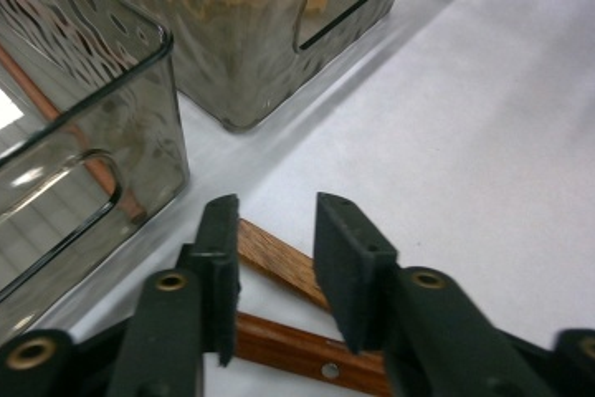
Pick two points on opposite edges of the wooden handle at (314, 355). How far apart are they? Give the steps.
True span ≈ 1.4 cm
Edge pixels: (308, 376), (320, 336)
Span in the image = sqrt((320 - 308)^2 + (376 - 336)^2) = 42 px
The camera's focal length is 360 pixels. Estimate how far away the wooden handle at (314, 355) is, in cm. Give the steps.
Distance = focal length * true span / span in the image = 360 * 1.4 / 42 = 12.0 cm
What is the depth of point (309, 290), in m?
0.14
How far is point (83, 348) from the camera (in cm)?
6.3
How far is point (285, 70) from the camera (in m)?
0.17
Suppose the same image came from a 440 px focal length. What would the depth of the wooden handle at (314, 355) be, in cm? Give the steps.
Distance = focal length * true span / span in the image = 440 * 1.4 / 42 = 14.7 cm
